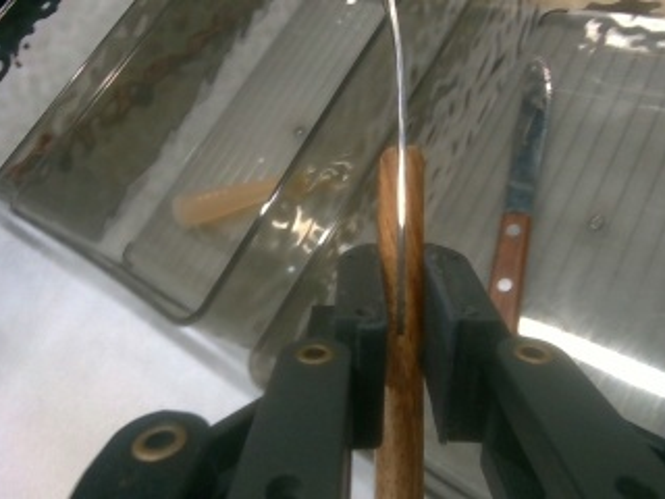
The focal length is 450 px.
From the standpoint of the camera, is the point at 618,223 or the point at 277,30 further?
the point at 277,30

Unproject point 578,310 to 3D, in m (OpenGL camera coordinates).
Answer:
(0.109, -0.027, -0.192)

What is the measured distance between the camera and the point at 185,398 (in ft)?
0.82

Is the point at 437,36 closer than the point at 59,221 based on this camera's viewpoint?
Yes

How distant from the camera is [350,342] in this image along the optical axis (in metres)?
0.07

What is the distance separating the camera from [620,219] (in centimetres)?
20.0

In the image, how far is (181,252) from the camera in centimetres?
29.3

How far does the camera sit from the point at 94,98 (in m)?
0.29

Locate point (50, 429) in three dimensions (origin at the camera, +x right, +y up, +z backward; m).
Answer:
(-0.166, -0.106, -0.275)

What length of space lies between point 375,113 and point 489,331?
0.17 meters

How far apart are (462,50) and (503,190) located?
7.2 centimetres

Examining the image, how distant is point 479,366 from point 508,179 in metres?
0.18

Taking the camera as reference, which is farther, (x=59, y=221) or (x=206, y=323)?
(x=59, y=221)

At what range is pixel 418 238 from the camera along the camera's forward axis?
8.3cm

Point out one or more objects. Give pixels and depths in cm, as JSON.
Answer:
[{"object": "wooden-handled knife", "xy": [400, 208], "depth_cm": 8.3}]

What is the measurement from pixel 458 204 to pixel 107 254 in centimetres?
23.6

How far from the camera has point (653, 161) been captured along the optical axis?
0.673ft

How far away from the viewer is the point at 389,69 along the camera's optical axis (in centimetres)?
21.6
